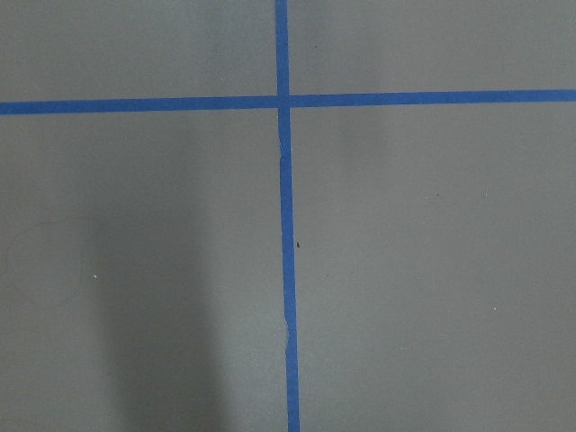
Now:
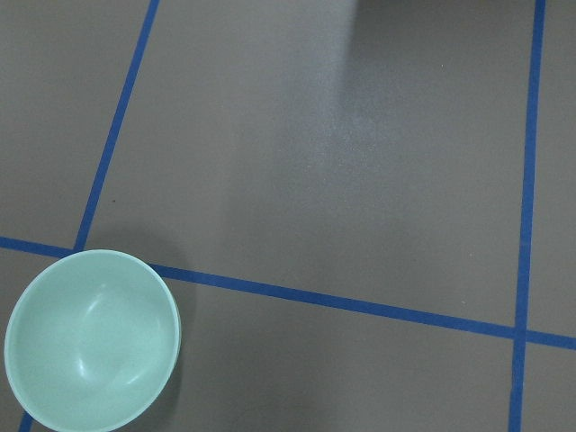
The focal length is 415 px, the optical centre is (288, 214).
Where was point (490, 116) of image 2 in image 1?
out of view
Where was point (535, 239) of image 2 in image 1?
out of view
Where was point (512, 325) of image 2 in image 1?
[275, 93]
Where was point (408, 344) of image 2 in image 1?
[172, 134]
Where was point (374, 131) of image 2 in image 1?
out of view
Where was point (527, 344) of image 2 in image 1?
[292, 109]
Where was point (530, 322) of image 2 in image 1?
[292, 87]
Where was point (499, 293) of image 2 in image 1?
[258, 63]
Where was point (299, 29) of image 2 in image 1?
out of view
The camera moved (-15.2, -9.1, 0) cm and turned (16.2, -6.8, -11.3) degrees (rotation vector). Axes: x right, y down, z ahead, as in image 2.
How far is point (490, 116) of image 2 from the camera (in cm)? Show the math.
Same point in image 1: out of view, so can't triangulate
Estimated depth ≈ 39.7 cm
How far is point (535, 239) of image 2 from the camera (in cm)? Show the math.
Same point in image 1: out of view, so can't triangulate
Estimated depth ≈ 37.0 cm
